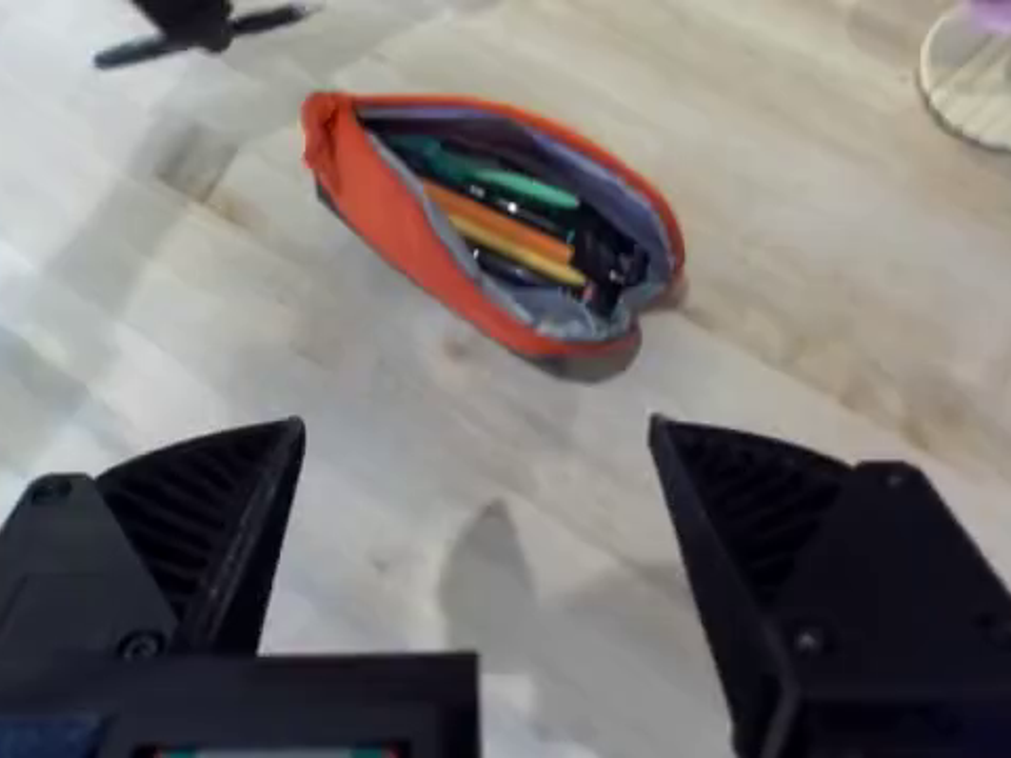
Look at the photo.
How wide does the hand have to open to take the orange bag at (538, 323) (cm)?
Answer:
10.7 centimeters.
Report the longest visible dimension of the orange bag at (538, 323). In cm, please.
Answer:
19.5 centimeters.
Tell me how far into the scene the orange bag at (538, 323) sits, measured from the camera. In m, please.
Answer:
0.391 meters.
